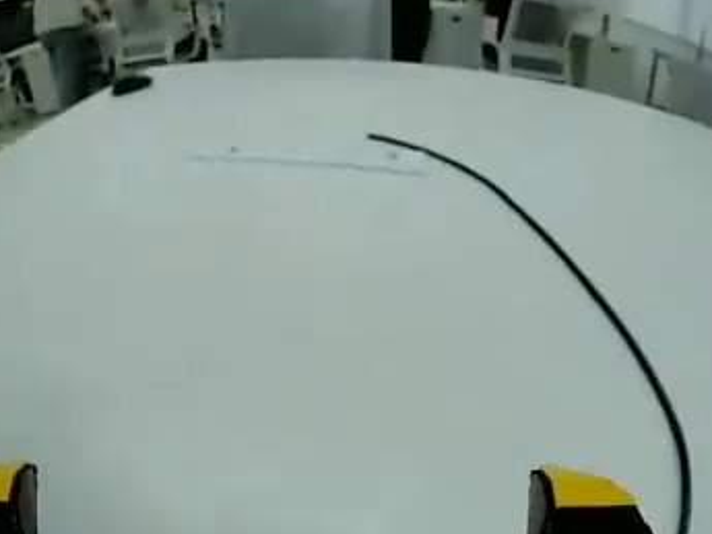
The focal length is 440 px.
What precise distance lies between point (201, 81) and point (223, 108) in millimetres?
248

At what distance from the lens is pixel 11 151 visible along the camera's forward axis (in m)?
0.585

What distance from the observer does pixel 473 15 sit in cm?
274.4

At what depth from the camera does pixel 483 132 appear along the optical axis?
23.10 inches

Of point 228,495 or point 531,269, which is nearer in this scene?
point 228,495

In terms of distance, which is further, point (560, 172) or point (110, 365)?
point (560, 172)

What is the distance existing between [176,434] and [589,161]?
57.9cm

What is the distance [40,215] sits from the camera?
39.7 centimetres

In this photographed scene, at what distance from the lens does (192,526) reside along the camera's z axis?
171 mm

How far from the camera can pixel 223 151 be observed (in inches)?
20.41

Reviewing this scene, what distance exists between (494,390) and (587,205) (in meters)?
0.292

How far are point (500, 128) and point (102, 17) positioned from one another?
359.9cm

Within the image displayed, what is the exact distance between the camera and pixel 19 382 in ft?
0.727

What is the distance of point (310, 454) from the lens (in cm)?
21.1

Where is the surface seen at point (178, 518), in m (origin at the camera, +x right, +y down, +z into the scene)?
(-0.080, 0.124, 0.174)

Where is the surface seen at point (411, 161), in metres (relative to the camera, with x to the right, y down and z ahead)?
(0.067, -0.120, 0.495)

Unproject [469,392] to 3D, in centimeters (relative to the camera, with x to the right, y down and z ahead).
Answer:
(6.9, 7.3, 24.6)

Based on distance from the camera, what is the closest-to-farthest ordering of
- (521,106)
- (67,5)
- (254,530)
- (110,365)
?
(254,530)
(110,365)
(521,106)
(67,5)

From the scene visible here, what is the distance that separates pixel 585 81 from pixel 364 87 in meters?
2.952

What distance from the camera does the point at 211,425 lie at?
8.63 inches

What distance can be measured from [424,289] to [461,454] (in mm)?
134

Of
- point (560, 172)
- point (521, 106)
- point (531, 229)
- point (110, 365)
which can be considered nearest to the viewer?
point (110, 365)

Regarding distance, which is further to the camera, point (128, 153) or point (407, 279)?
point (128, 153)
